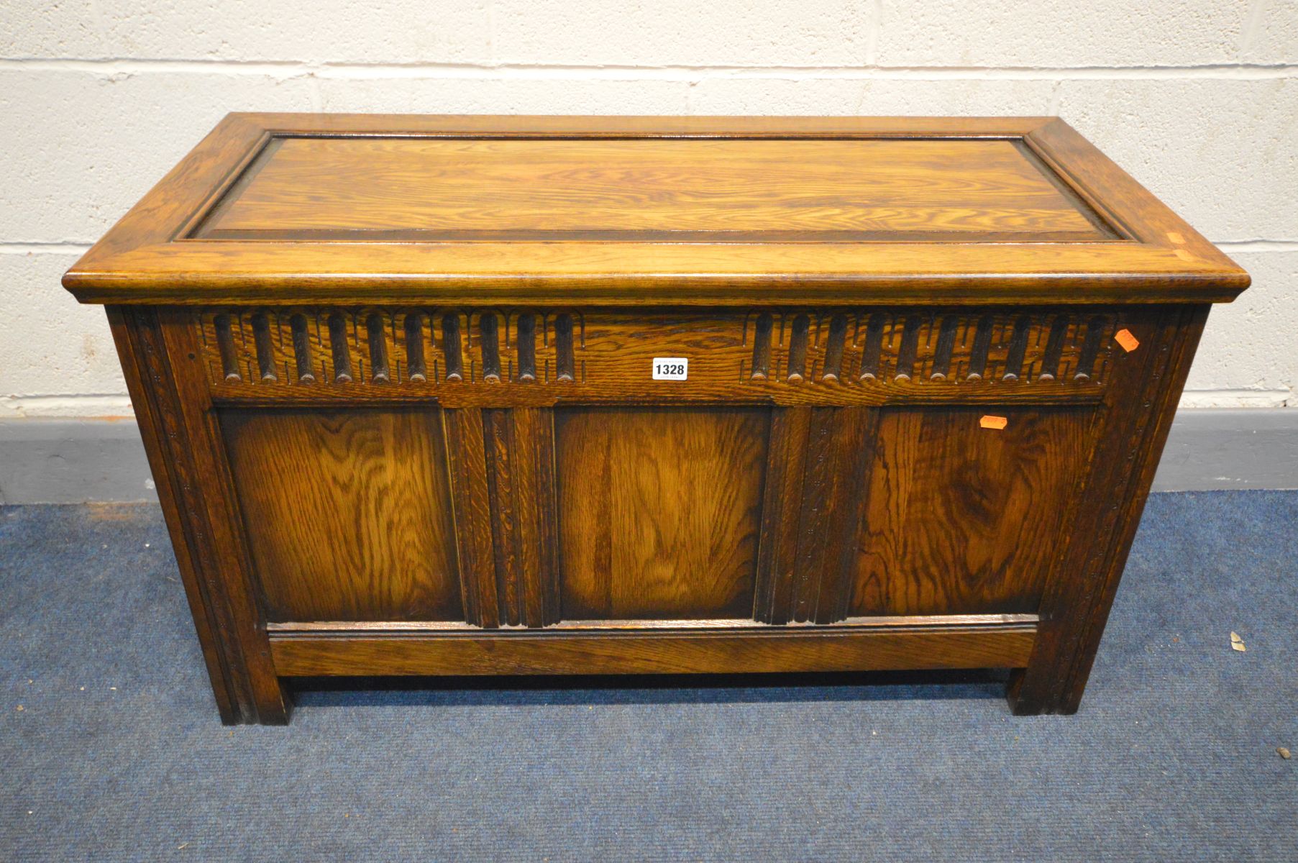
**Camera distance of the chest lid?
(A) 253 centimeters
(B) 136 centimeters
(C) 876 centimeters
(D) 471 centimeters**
(B)

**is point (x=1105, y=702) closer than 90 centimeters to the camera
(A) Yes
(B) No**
(B)

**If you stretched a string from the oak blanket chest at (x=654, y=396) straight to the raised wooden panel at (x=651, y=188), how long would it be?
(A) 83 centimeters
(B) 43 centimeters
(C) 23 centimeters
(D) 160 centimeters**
(C)

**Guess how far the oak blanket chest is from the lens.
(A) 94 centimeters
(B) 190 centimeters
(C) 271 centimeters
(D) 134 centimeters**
(D)

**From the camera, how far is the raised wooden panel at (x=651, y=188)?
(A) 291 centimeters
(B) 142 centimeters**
(B)

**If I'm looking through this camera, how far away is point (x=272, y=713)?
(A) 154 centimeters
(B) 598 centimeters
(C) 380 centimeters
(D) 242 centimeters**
(A)

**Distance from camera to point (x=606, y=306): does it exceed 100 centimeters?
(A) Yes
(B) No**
(A)

